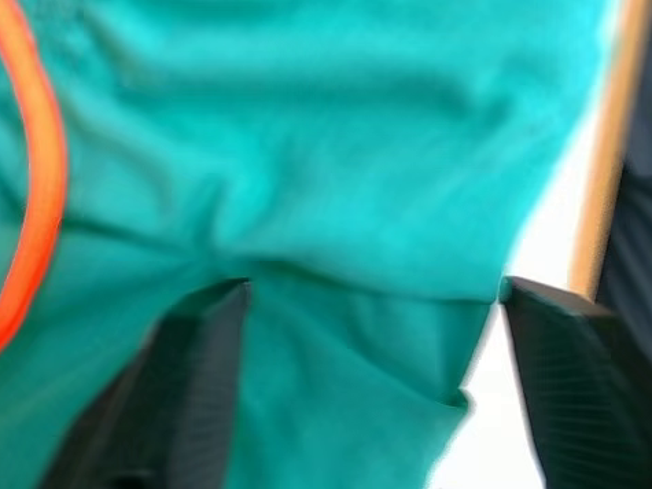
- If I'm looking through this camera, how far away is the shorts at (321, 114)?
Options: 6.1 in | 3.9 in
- 3.9 in
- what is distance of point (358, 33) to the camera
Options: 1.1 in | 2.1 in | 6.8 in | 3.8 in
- 3.8 in
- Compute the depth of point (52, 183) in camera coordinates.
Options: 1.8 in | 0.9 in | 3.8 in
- 3.8 in
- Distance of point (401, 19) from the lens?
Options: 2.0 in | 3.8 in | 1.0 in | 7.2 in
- 3.8 in
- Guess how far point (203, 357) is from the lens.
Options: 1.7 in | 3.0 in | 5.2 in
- 3.0 in
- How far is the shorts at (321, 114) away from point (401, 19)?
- 0.9 in
